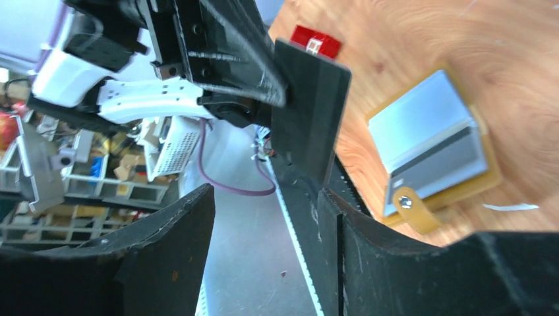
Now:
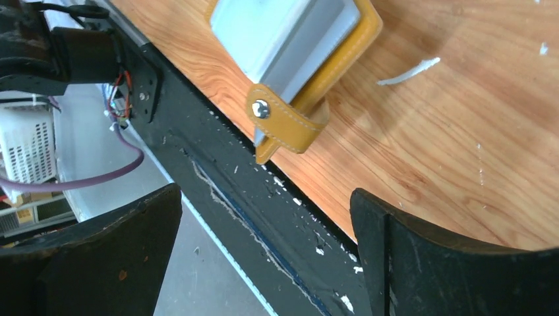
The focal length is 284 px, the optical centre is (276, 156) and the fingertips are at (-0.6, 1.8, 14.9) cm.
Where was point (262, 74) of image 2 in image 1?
[396, 168]
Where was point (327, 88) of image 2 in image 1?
[451, 201]
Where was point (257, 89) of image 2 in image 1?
[406, 190]
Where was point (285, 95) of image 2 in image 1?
[418, 192]
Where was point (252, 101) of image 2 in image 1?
[400, 195]
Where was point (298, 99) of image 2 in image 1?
[427, 200]
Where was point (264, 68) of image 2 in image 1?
[400, 165]
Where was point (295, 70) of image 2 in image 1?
[430, 181]
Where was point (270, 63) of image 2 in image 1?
[405, 164]
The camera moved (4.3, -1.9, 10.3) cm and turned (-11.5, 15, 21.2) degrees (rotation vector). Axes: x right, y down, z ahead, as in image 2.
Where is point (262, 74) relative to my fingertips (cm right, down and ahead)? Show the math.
Match in image 1: (396, 168)
Lens distortion: small
With the camera's turn undone = (396, 168) rotated by (11.5, -15, -21.2) degrees = (305, 83)
Parallax in x = 305 - 262 = 43 px
Pixels from centre = 305 - 276 = 29 px
Depth = (focal length * move right - pixels from centre * move ahead) / parallax = (284 * 4.3 - 29 * 10.3) / 43 = (1221.2 - 298.7) / 43 = 922.5 / 43 = 21.5 cm
Right of the camera = (x - centre x) * depth / focal length = (262 - 276) * 21.5 / 284 = -1.1 cm
Down from the camera = (y - centre y) * depth / focal length = (74 - 156) * 21.5 / 284 = -6.2 cm
From the fingertips = (right, down, depth) - fingertips = (-1.1, -6.2, 21.5) - (-0.6, 1.8, 14.9) = (-0.5, -8.0, 6.6) cm
Would closing now pinch that exact spot? no
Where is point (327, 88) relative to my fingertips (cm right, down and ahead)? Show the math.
Match in image 1: (451, 201)
Lens distortion: small
With the camera's turn undone = (451, 201) rotated by (11.5, -15, -21.2) degrees = (357, 96)
Parallax in x = 357 - 327 = 30 px
Pixels from centre = 357 - 276 = 81 px
Depth = (focal length * move right - pixels from centre * move ahead) / parallax = (284 * 4.3 - 81 * 10.3) / 30 = (1221.2 - 834.3) / 30 = 386.9 / 30 = 12.9 cm
Right of the camera = (x - centre x) * depth / focal length = (327 - 276) * 12.9 / 284 = 2.3 cm
Down from the camera = (y - centre y) * depth / focal length = (88 - 156) * 12.9 / 284 = -3.1 cm
From the fingertips = (right, down, depth) - fingertips = (2.3, -3.1, 12.9) - (-0.6, 1.8, 14.9) = (2.9, -4.9, -2.0) cm
Would closing now pinch that exact spot? no
